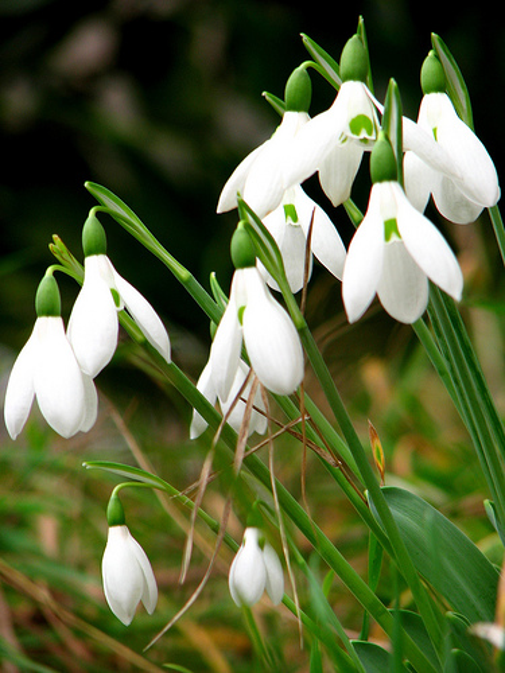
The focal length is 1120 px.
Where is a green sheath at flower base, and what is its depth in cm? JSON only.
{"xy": [383, 160], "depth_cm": 19.1}
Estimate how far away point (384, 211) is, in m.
0.192
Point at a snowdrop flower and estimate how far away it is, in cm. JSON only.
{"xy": [395, 251], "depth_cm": 19.8}
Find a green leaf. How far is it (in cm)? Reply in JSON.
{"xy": [445, 556], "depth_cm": 23.5}
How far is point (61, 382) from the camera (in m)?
0.205
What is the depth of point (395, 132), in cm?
19.5
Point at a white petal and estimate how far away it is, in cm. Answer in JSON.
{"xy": [364, 260], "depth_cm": 18.7}
